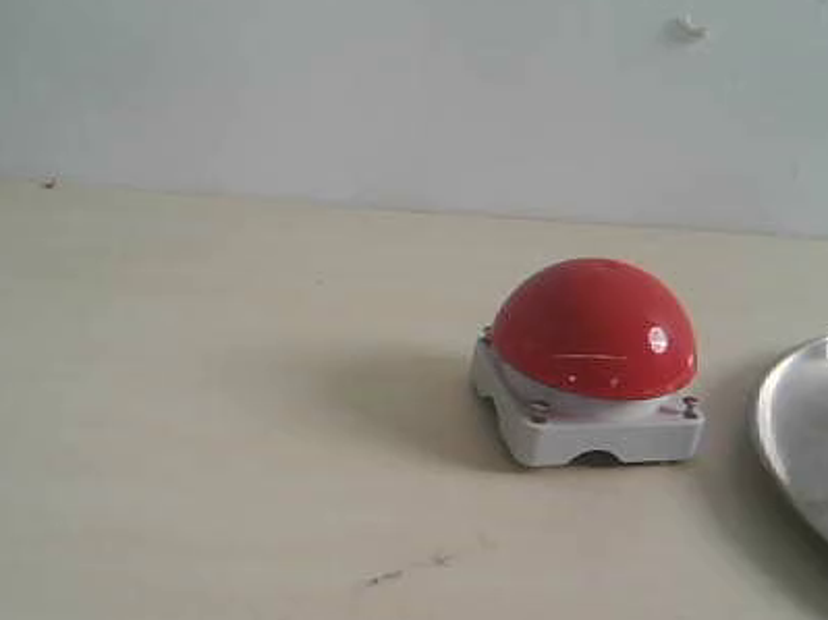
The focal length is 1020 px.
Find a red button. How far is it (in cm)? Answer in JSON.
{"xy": [592, 326], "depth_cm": 44.6}
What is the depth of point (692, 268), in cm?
65.1
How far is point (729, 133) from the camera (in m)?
0.659
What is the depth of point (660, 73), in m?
0.639
